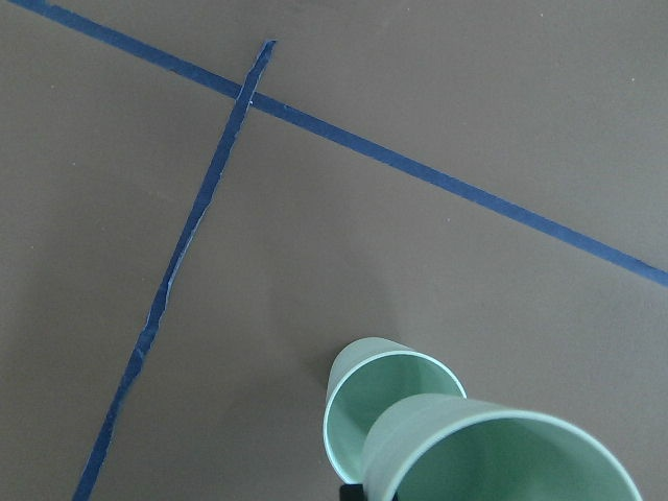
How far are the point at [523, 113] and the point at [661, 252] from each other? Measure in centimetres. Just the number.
13.8
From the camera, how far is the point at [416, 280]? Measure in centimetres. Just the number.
32.2
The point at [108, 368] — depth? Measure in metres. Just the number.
0.308
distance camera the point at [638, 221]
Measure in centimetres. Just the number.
33.4
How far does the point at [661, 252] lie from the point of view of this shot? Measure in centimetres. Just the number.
33.6
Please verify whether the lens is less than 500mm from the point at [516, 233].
Yes.
